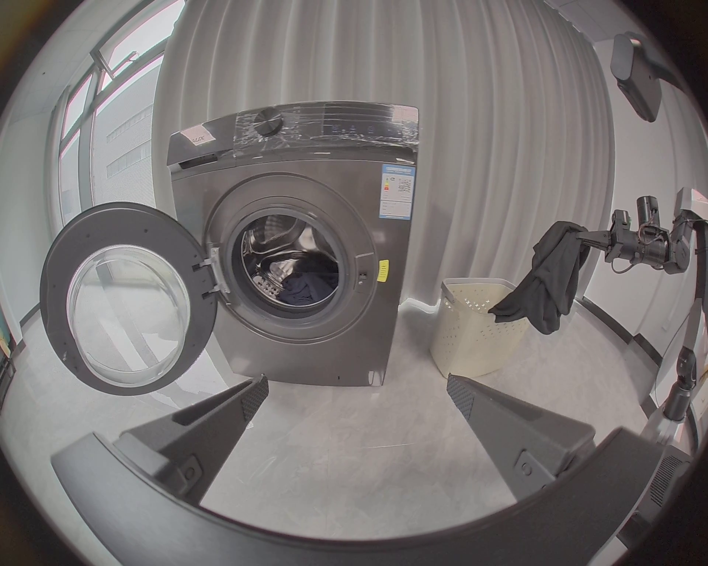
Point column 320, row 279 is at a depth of 25.3 inches.
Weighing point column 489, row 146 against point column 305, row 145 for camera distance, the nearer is point column 305, row 145.
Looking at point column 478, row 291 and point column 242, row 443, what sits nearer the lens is point column 242, row 443.
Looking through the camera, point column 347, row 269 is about 17.6 inches away.
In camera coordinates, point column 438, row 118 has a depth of 28.7 inches.
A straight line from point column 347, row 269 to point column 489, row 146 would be 39.7 inches long.
